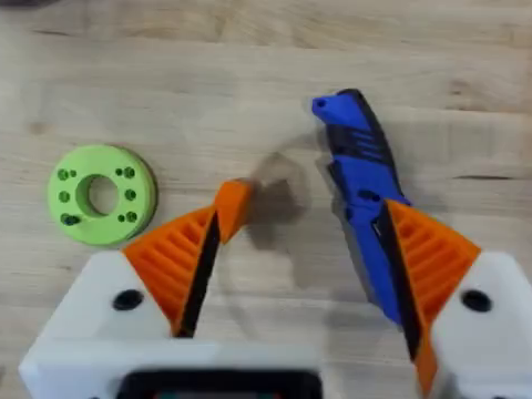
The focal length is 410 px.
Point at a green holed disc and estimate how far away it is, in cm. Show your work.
Location: (98, 228)
Opposite edges: (48, 195), (155, 195)
Span in the image = 155 − 48 = 107 px
Physical span ≈ 9.2 cm
Depth = focal length × physical span / span in the image = 410 × 9.2 / 107 = 35.3 cm
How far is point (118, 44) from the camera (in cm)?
36.4
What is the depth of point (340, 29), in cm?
36.0
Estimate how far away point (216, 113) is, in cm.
36.6
